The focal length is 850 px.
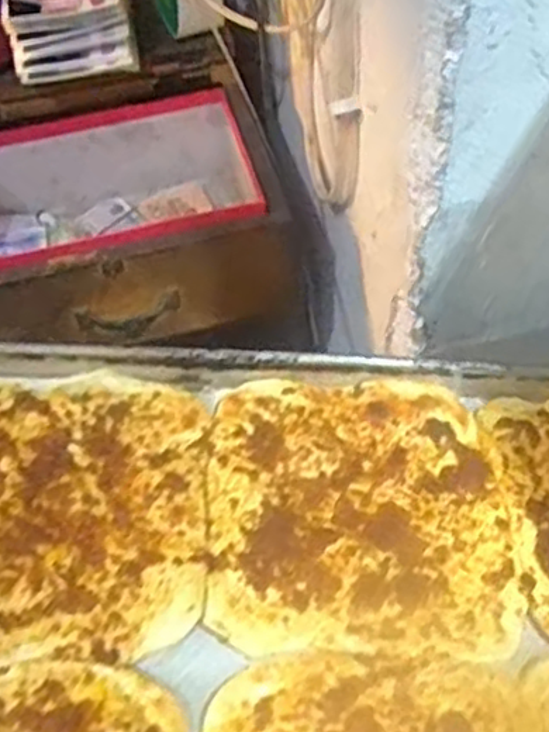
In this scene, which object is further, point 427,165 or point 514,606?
point 427,165

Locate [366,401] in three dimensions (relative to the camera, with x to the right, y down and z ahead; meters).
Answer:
(0.063, 0.024, 0.575)

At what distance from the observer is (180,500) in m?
0.51

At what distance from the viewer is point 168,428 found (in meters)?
0.54

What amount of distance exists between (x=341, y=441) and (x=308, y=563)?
88 mm

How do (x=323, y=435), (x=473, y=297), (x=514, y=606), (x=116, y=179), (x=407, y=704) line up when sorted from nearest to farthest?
(x=407, y=704), (x=514, y=606), (x=323, y=435), (x=473, y=297), (x=116, y=179)

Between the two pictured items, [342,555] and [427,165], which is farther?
[427,165]

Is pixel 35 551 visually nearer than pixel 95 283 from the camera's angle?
Yes

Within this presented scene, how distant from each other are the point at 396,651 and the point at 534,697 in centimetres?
7.9

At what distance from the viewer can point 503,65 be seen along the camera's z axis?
50.3 centimetres

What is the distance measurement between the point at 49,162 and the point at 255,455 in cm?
50.4

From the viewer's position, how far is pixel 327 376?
583 millimetres

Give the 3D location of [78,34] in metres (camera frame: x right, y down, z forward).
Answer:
(-0.187, -0.315, 0.799)

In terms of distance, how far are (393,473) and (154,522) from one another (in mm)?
154

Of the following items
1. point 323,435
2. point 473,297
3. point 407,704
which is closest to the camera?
point 407,704

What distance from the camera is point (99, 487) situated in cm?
51.2

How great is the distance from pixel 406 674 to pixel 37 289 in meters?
0.47

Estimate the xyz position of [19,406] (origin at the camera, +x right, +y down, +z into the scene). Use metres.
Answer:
(-0.159, 0.025, 0.537)

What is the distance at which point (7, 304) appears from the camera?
0.76 m

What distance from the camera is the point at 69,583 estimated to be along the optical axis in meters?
0.47

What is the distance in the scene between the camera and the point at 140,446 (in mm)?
529

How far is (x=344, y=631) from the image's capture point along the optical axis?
0.48 m

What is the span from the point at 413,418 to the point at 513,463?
72 mm
